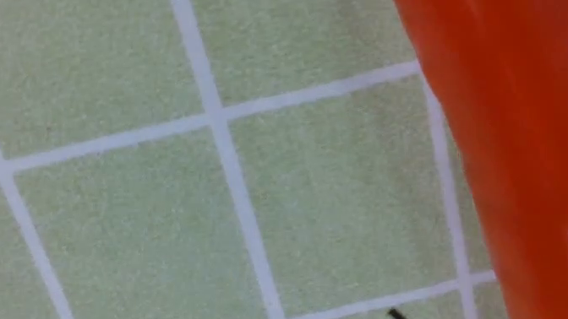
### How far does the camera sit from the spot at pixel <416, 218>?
15.0 centimetres

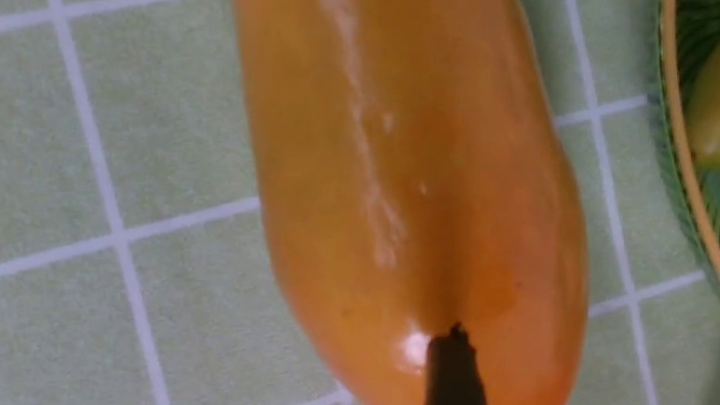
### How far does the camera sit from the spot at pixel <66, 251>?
17.3 centimetres

